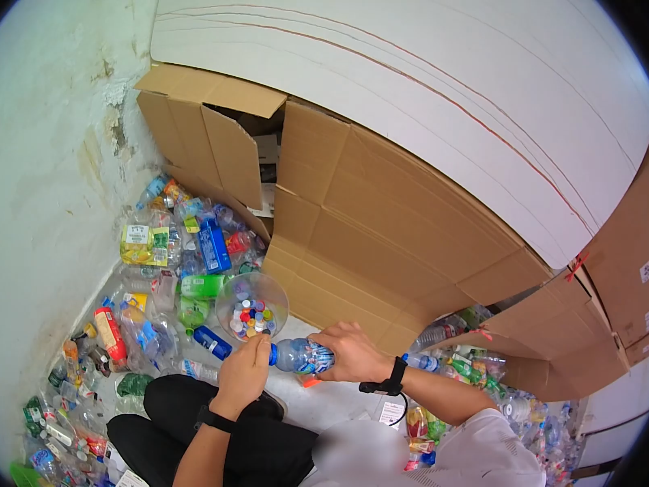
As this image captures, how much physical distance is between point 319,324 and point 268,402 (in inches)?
14.21

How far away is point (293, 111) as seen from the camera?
0.42 metres

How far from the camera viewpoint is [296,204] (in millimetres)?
652

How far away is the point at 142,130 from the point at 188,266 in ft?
1.63

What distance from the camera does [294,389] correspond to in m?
0.79

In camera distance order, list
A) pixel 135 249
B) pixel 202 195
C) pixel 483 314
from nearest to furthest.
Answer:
pixel 135 249 → pixel 202 195 → pixel 483 314

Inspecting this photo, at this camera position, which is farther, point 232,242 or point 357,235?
point 232,242

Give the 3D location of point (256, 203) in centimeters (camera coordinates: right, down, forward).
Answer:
(-17.2, -10.3, 61.0)

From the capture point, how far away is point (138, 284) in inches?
27.69

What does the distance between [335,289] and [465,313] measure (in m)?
0.68

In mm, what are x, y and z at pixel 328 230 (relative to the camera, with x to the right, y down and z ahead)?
(11, -37, 720)

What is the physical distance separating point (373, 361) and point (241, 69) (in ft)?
4.47

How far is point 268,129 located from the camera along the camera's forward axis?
701 millimetres

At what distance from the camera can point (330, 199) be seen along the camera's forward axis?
597 millimetres

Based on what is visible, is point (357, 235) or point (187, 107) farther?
point (357, 235)

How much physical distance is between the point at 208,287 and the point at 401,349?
768 millimetres

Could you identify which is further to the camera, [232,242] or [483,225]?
[232,242]

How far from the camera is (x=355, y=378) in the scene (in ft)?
1.22

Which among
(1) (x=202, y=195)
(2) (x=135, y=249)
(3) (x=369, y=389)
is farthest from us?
(1) (x=202, y=195)

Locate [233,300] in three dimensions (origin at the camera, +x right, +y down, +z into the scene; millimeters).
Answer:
(-331, 210, 855)

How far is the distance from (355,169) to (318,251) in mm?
397

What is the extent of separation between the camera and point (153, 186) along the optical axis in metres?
0.73

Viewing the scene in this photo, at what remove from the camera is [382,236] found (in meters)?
0.65
